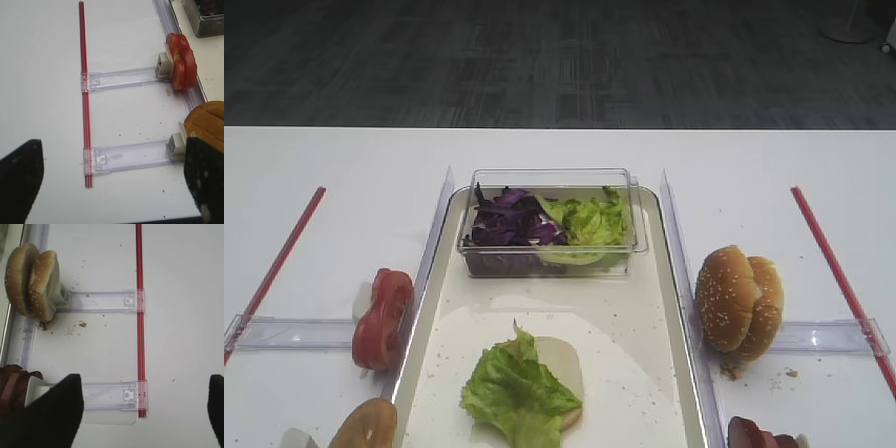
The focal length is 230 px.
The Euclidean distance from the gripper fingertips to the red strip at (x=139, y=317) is 24 cm.
